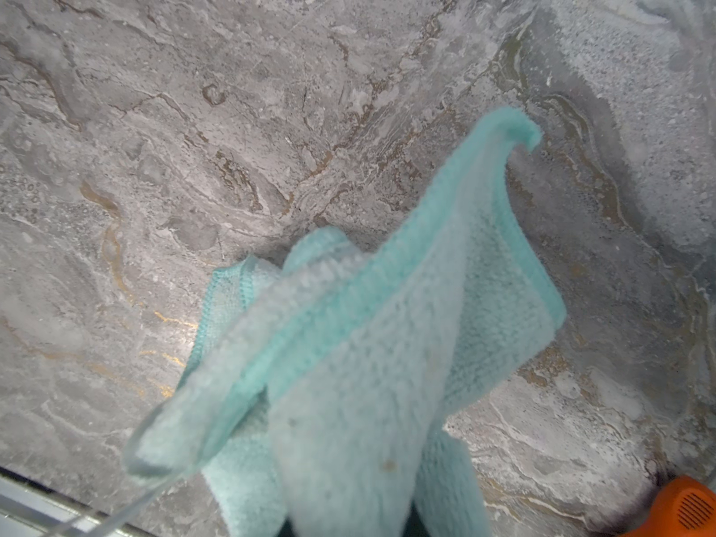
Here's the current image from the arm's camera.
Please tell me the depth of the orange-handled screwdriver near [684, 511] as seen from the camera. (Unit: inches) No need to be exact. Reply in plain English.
The distance from the camera to the orange-handled screwdriver near [684, 511] is 7 in.
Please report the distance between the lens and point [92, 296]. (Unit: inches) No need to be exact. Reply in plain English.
The estimated depth of point [92, 296] from the camera is 7 in.
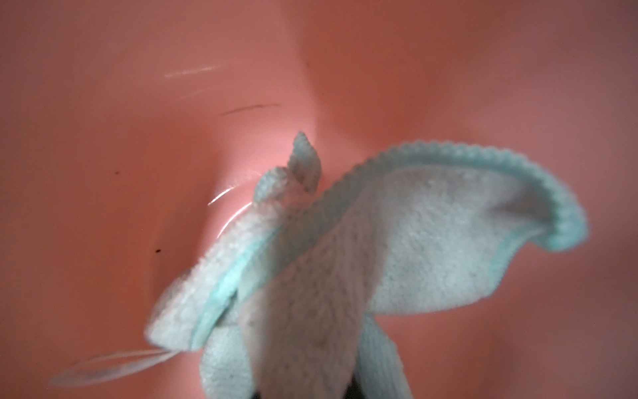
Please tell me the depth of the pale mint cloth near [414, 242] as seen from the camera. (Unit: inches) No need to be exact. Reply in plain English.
The distance from the camera to the pale mint cloth near [414, 242] is 3 in.
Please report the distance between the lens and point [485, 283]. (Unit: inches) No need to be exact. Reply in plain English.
The estimated depth of point [485, 283] from the camera is 3 in.
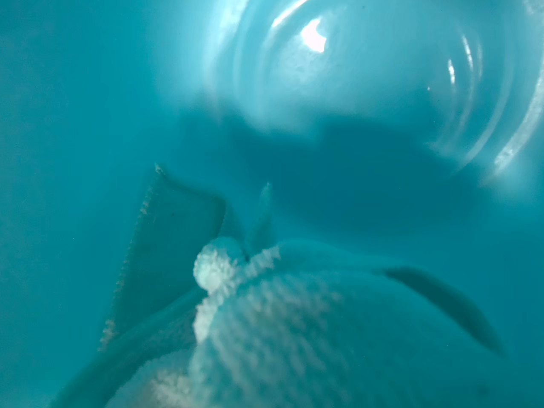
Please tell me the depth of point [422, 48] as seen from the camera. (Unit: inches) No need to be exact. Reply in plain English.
The distance from the camera to point [422, 48] is 4 in.
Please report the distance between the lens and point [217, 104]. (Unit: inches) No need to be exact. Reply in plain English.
The estimated depth of point [217, 104] from the camera is 6 in.
